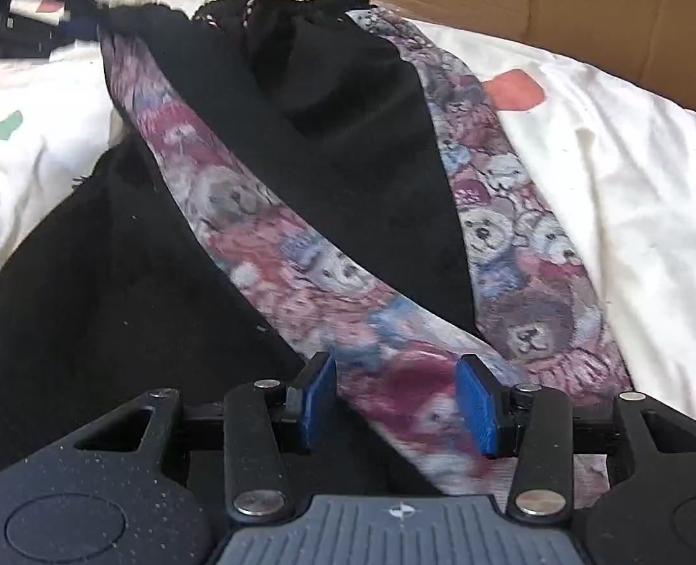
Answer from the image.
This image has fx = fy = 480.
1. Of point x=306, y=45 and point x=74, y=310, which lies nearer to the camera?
point x=74, y=310
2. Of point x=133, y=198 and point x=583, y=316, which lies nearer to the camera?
point x=583, y=316
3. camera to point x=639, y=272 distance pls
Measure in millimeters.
224 mm
